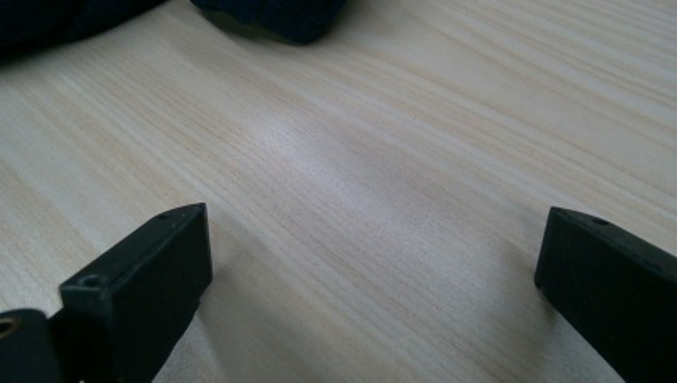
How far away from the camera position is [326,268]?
10.2cm

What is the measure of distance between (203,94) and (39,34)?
75 millimetres

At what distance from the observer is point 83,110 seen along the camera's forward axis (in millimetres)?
129

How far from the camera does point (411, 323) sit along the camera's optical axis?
95 mm

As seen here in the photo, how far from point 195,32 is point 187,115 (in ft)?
0.15

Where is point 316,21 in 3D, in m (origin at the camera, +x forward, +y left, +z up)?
(0.138, 0.008, 0.068)

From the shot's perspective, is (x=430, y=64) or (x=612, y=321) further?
(x=430, y=64)

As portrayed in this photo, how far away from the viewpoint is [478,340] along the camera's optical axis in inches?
3.67

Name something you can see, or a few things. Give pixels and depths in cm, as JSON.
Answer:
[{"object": "pale wooden table", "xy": [360, 150], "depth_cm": 12.0}]

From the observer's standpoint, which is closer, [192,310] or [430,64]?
[192,310]

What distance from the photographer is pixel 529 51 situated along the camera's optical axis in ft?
0.46

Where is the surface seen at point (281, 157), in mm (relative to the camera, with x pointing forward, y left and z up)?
(119, 19, 12)

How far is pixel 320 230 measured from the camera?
0.11 m

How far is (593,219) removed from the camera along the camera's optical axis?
75mm

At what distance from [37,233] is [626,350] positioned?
0.15 m

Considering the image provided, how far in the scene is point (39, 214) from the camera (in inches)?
4.35

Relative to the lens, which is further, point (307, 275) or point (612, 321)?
point (307, 275)
